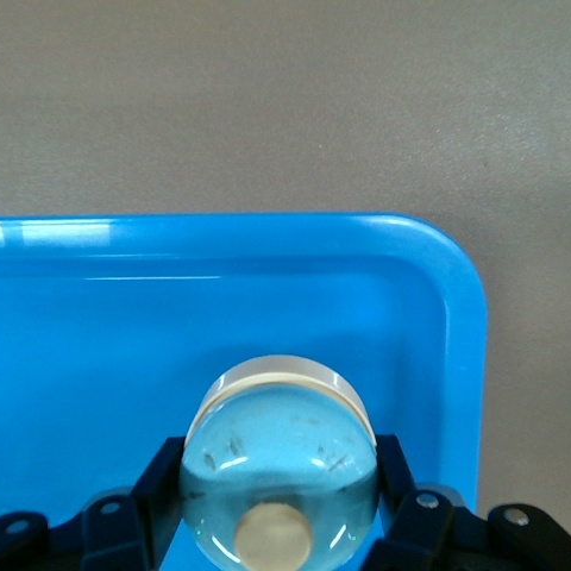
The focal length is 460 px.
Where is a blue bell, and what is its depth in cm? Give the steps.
Location: (281, 459)
Opposite edges: (181, 462), (376, 462)
Apparent size = 376 - 181 = 195 px
Real size ≈ 5.3 cm
Distance = focal length × real size / apparent size = 460 × 5.3 / 195 = 12.5 cm
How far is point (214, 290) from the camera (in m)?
0.180
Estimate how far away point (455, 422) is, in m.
0.162
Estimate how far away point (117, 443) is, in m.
0.193
